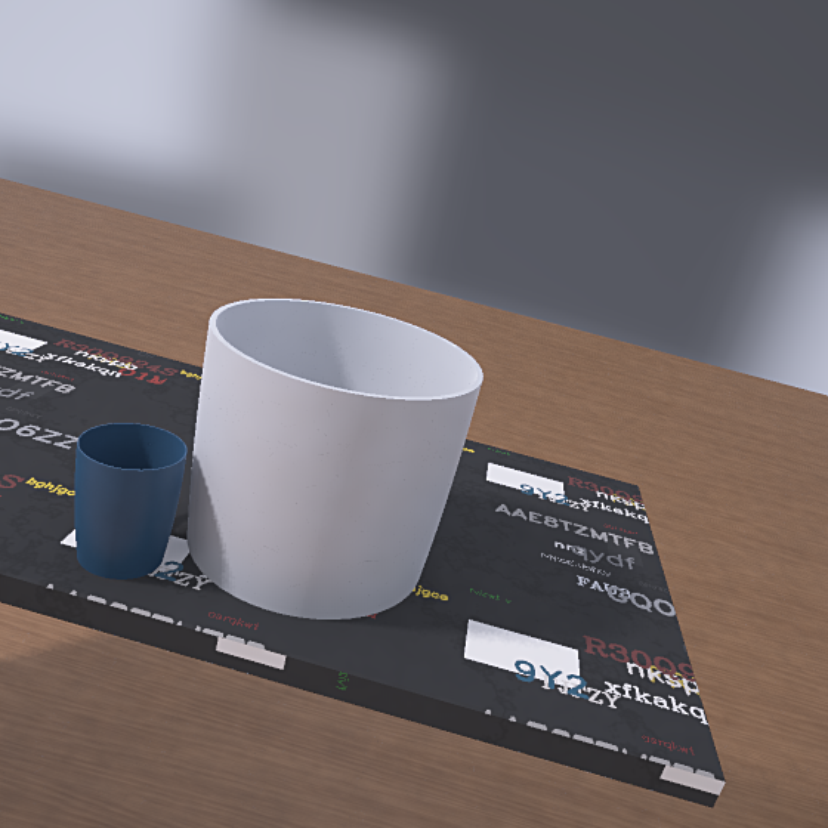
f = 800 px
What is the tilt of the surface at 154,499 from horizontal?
88 degrees
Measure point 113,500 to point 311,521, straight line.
15 centimetres
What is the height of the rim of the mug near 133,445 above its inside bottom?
10 centimetres
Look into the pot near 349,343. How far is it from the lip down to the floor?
20 centimetres
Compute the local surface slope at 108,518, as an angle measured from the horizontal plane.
87 degrees
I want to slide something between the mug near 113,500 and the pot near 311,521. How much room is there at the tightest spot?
1 centimetre
